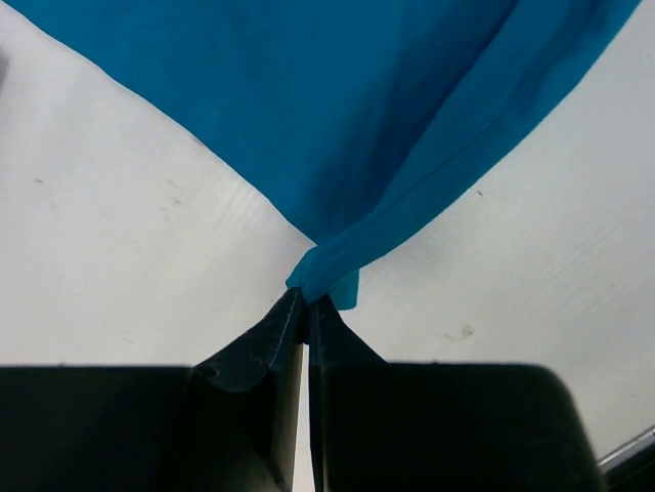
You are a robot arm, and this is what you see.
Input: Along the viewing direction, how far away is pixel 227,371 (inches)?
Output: 2.9in.
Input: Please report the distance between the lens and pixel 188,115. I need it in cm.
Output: 21.1cm.
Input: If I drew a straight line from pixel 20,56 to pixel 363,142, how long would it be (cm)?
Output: 18.7cm.
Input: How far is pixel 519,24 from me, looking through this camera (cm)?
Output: 17.5cm.
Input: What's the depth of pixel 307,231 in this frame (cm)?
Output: 22.7cm.
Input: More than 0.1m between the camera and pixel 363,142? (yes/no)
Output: Yes.
